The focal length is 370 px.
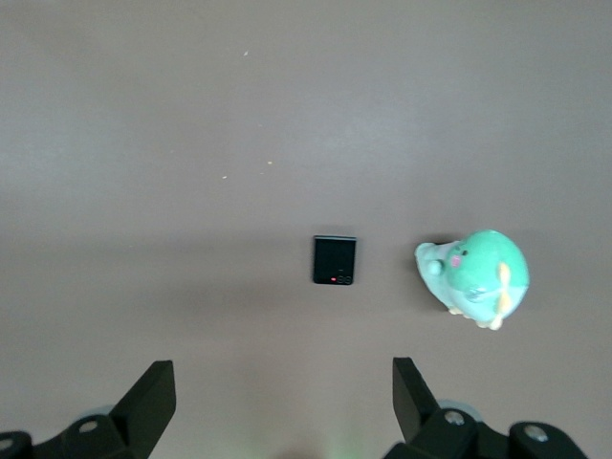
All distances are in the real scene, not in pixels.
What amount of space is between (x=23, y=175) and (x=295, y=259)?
48.8 cm

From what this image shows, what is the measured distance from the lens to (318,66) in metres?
0.602

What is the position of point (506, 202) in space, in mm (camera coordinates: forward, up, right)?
(629, 49, 339)

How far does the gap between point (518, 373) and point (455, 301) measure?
29.2 cm

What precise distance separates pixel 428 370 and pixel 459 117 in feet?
1.471

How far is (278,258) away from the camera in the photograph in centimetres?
64.5

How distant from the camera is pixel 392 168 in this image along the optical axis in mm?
623

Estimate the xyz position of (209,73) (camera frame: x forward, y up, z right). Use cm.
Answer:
(60.5, 25.9, -16.2)

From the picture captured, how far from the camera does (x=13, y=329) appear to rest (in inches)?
26.11

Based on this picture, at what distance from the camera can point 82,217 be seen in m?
0.635

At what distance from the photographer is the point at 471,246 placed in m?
0.488

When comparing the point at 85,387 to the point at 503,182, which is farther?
the point at 85,387

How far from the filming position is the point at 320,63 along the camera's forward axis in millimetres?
602

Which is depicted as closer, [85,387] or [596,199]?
[596,199]

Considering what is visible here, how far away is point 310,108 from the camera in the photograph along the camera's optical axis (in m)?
0.611

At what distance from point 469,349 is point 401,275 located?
187 mm

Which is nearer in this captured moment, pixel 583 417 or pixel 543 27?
pixel 543 27
